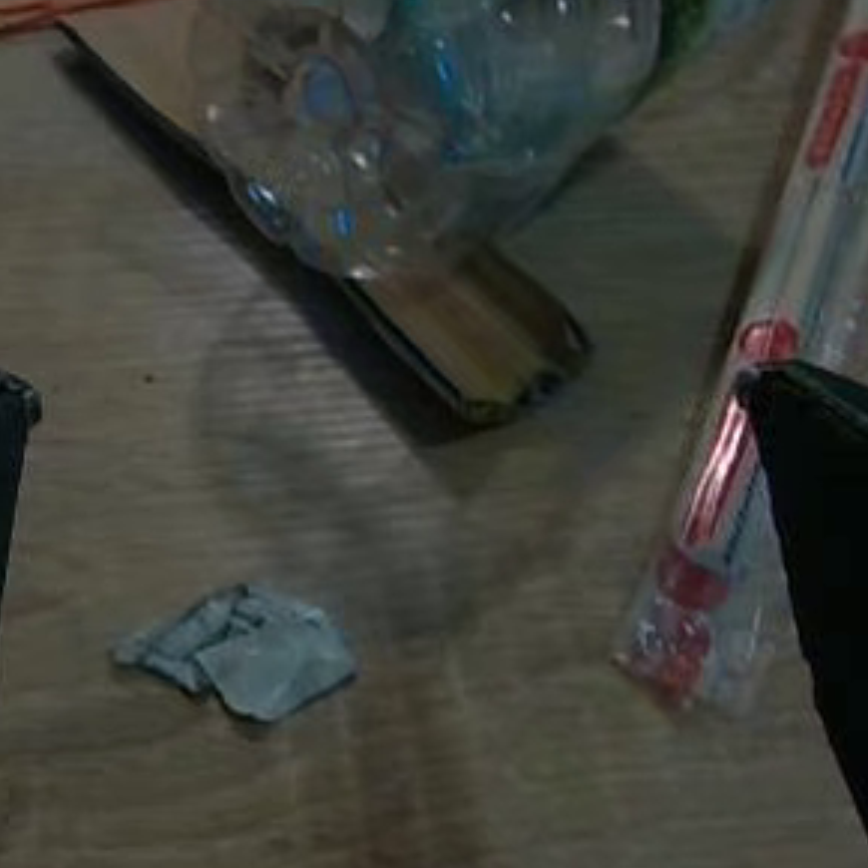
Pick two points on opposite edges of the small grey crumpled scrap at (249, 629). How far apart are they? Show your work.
Actual size ~ 2.0 cm
Endpoints: (217, 702), (268, 587)
Size in the image = sqrt((268 - 217)**2 + (702 - 587)**2) = 126 px
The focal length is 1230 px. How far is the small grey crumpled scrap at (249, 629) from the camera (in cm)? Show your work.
Depth = focal length * actual size / size in the image = 1230 * 2.0 / 126 = 19.5 cm
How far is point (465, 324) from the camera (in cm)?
22.0
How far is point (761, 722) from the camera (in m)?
0.17
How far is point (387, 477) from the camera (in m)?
0.21
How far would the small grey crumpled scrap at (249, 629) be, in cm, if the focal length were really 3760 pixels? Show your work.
Depth = focal length * actual size / size in the image = 3760 * 2.0 / 126 = 59.7 cm
